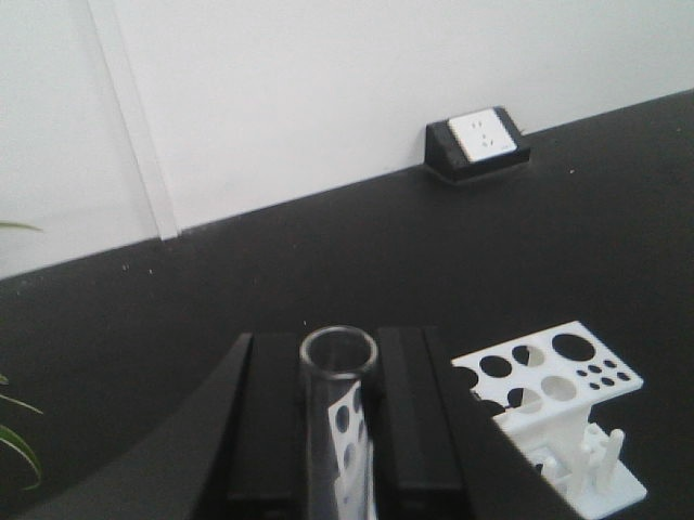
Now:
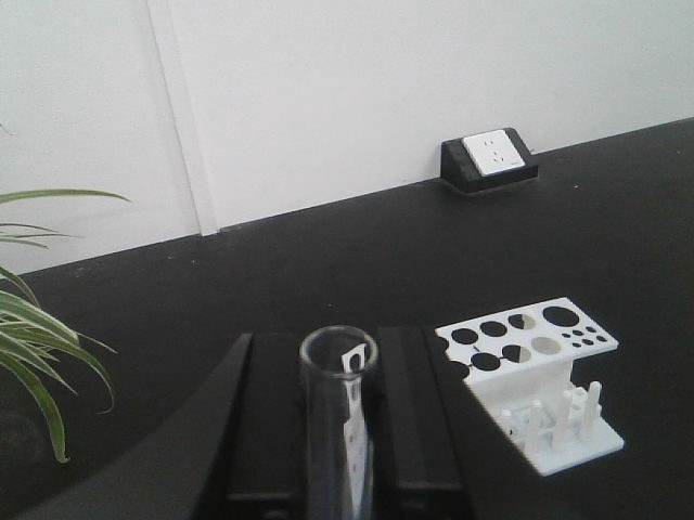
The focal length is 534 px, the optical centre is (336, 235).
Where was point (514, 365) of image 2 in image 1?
[523, 417]
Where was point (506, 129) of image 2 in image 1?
[496, 109]
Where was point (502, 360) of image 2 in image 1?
[509, 410]
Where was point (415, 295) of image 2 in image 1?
[401, 307]
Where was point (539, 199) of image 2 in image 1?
[533, 188]
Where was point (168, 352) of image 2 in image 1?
[118, 387]
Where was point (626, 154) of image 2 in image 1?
[623, 132]
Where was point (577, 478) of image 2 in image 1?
out of view
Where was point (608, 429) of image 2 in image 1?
[630, 477]
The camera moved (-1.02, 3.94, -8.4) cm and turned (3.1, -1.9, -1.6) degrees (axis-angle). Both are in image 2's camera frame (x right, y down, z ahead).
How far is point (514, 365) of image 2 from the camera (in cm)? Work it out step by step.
Match in image 1: (523, 417)
Lens distortion: small
Without the rotation = (523, 417) rotated by (-3.1, 1.9, 1.6) degrees = (541, 458)
Disparity in y = 458 - 365 = 93 px
Pixels from centre = 458 - 235 = 223 px
Depth = (focal length × move down - pixels from centre × move ahead) / disparity = (534 × 3.94 - 223 × (-8.4)) / 93 = (2103.96 - (-1873.2)) / 93 = 3977.16 / 93 = 42.8 cm
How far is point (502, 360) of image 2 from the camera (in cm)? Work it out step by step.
Match in image 1: (509, 410)
Lens distortion: small
Without the rotation = (509, 410) rotated by (-3.1, 1.9, 1.6) degrees = (527, 450)
Disparity in y = 450 - 360 = 90 px
Pixels from centre = 450 - 235 = 215 px
Depth = (focal length × move down - pixels from centre × move ahead) / disparity = (534 × 3.94 - 215 × (-8.4)) / 90 = (2103.96 - (-1806)) / 90 = 3909.96 / 90 = 43.4 cm
